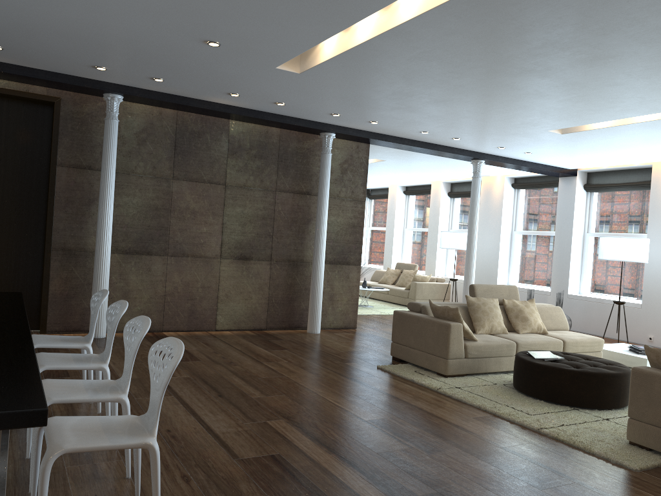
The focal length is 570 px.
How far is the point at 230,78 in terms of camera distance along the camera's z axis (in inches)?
240

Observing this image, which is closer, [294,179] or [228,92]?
[228,92]

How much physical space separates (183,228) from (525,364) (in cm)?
455

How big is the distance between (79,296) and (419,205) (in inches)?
400

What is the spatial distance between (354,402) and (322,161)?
4.29 metres

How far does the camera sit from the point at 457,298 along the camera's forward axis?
39.6ft

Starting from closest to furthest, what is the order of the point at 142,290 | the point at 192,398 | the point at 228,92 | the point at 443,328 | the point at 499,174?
the point at 192,398, the point at 443,328, the point at 228,92, the point at 142,290, the point at 499,174

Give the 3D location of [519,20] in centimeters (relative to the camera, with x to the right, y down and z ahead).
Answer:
(134, -161, 405)

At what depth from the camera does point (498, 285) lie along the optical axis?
23.8 feet

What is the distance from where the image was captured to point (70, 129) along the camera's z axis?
684 cm

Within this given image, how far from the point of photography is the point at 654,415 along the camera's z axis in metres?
4.02

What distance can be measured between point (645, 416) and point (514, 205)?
28.9 feet

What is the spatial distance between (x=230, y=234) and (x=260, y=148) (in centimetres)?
128

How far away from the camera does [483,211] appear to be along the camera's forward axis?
12808mm

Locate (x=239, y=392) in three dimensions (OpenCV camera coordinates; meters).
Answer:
(-0.78, 1.23, 4.90)

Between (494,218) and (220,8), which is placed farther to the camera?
(494,218)

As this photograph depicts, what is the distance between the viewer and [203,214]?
25.2 ft

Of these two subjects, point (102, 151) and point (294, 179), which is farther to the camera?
point (294, 179)

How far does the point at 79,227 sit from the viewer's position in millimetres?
6941

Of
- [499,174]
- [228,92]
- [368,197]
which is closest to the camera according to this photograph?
[228,92]

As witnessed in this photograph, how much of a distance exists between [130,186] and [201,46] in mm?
2714

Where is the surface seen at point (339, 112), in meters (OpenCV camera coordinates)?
(0.11, -1.73, 7.34)

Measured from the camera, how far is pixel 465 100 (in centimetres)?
630
